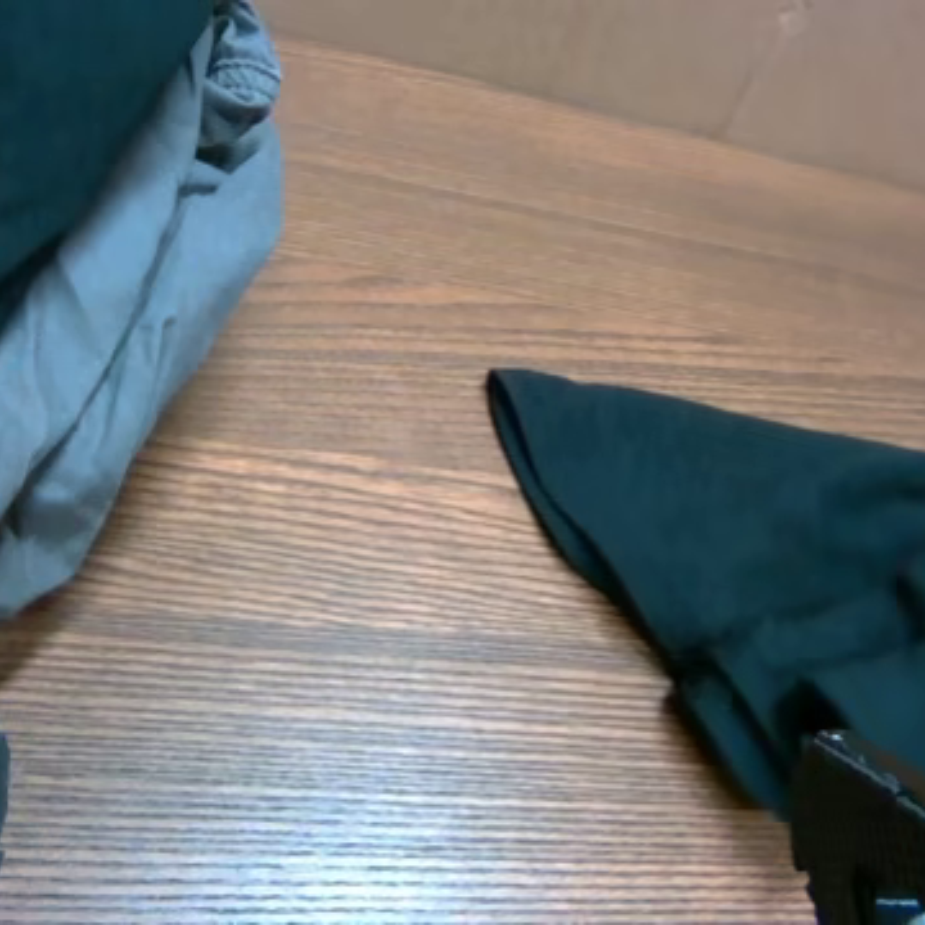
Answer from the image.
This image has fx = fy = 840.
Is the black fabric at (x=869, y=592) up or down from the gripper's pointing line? Down
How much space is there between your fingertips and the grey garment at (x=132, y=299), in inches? 5.5 in
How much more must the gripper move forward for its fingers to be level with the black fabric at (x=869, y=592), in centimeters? 18.9 cm
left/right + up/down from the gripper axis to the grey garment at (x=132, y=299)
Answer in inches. Left by 2.5 in, up by 0.8 in
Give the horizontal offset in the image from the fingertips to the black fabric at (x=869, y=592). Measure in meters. Right by 0.175 m
